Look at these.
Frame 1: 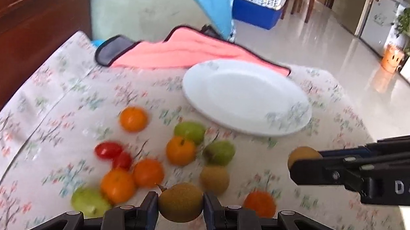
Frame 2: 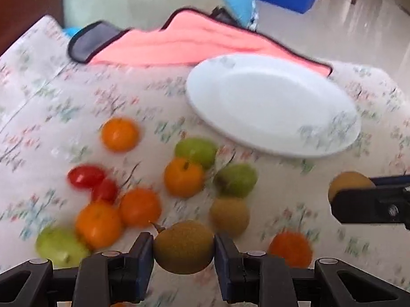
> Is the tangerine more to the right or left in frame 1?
Left.
